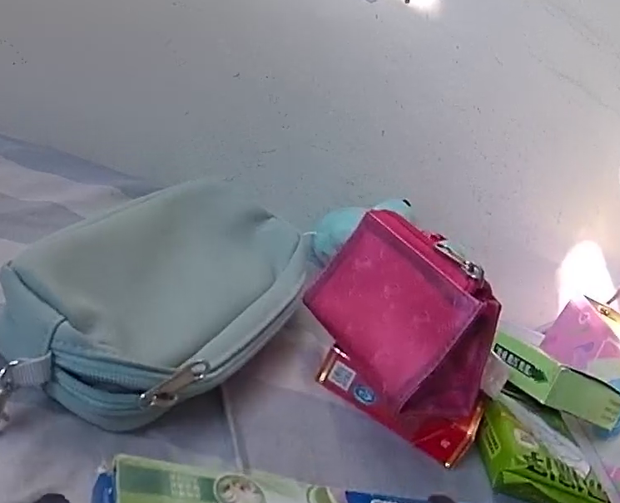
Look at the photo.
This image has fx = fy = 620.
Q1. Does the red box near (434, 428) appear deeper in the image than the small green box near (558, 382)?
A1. no

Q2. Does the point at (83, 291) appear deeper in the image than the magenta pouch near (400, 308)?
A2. no

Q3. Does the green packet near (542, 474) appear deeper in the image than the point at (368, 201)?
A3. no

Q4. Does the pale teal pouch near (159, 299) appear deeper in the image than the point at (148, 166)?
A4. no

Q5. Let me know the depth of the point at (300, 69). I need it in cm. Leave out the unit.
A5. 48

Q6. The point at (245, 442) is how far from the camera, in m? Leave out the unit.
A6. 0.26

